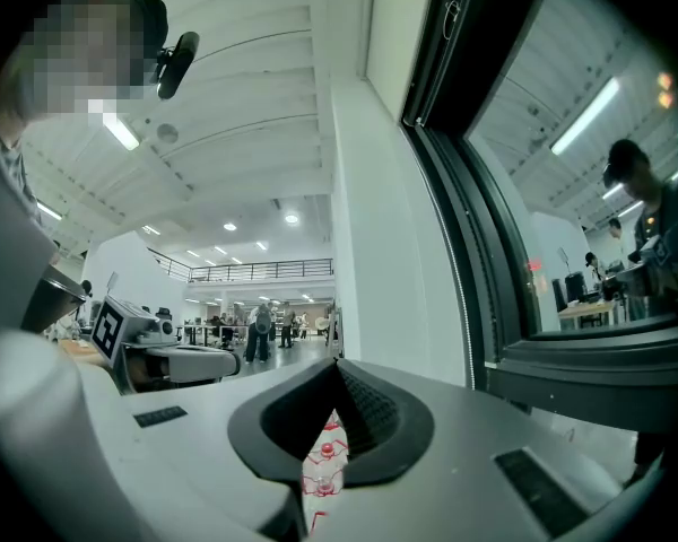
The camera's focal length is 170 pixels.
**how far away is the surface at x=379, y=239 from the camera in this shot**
The surface at x=379, y=239 sits about 39.2 centimeters away.

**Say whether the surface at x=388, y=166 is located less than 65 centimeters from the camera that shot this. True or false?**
True.

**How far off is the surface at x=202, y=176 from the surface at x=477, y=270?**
Roughly 248.1 centimeters.

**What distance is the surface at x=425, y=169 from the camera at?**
Maybe 42.5 centimeters.

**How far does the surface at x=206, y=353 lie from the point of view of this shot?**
Around 13.2 centimeters.

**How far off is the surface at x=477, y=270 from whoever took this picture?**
Depth: 31.4 centimeters.

